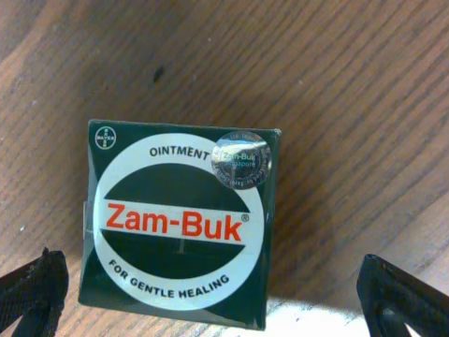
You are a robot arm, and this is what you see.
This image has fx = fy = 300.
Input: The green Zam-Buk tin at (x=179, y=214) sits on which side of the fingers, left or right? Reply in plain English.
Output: In the photo, the green Zam-Buk tin at (x=179, y=214) is found to the left of the gripper.
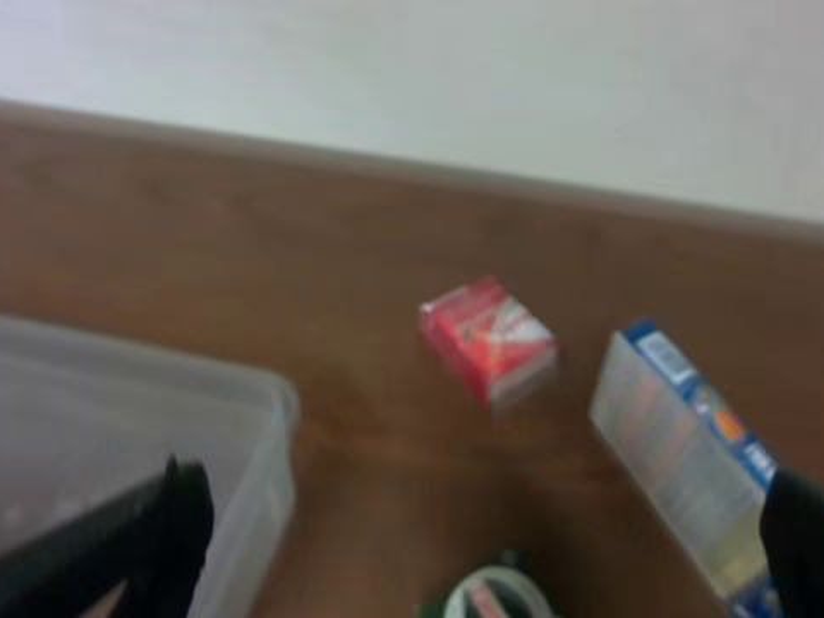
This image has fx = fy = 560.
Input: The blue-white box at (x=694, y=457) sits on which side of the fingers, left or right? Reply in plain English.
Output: In the photo, the blue-white box at (x=694, y=457) is found to the right of the gripper.
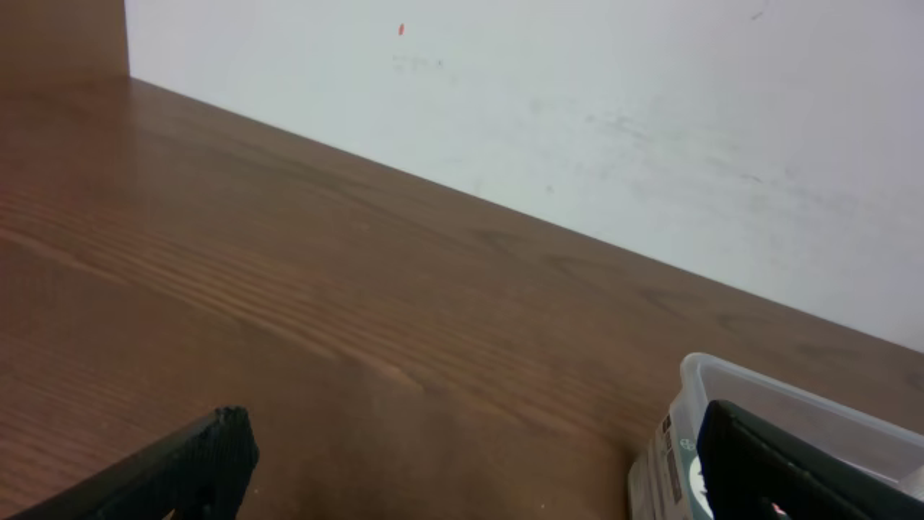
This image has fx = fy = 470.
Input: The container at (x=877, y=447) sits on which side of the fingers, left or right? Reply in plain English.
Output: In the photo, the container at (x=877, y=447) is found to the right of the gripper.
